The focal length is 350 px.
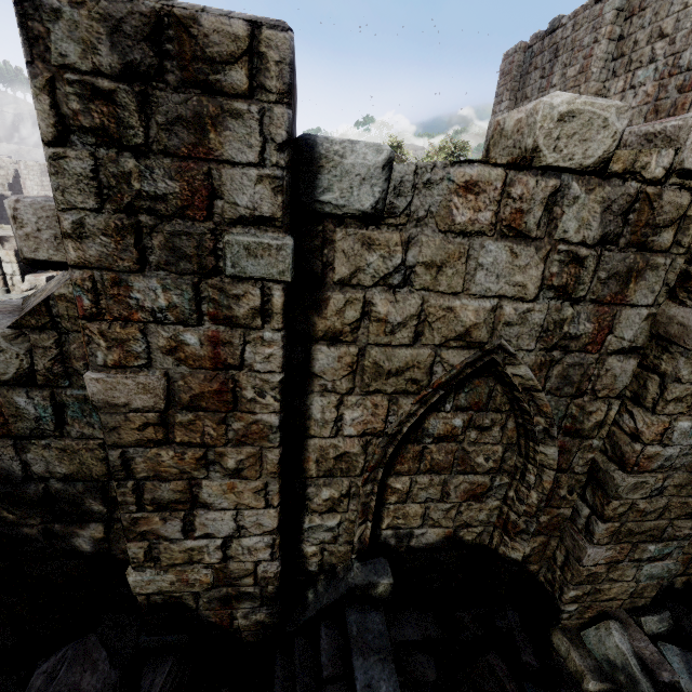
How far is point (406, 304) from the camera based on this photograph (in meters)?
2.81

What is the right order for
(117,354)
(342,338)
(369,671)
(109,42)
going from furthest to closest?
(369,671) > (342,338) > (117,354) > (109,42)

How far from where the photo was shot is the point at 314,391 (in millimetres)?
3014

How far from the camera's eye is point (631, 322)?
314 cm

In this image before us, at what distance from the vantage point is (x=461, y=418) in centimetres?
367

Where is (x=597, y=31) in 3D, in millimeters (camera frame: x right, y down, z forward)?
(7453, -9312, 10258)

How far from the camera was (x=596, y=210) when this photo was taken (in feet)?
8.86

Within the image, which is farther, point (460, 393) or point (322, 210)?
point (460, 393)

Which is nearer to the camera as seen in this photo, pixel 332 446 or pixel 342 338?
pixel 342 338

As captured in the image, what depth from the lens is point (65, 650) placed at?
338cm

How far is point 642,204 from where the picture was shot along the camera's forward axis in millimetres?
2729

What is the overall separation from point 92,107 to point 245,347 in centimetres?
152

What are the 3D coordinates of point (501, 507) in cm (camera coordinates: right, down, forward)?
(190, 198, 424)

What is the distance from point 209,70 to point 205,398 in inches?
77.9

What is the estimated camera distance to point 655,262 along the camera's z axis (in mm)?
2936

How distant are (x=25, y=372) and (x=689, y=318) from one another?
17.3 feet

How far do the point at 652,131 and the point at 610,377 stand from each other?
2126 mm

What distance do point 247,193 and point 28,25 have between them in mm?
1185

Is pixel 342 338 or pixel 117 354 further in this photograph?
pixel 342 338

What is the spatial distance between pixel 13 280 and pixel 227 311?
58.1 ft

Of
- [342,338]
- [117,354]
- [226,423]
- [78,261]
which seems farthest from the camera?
[342,338]

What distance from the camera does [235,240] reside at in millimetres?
2111

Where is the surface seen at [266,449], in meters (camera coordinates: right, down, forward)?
(-0.63, 0.82, 2.76)
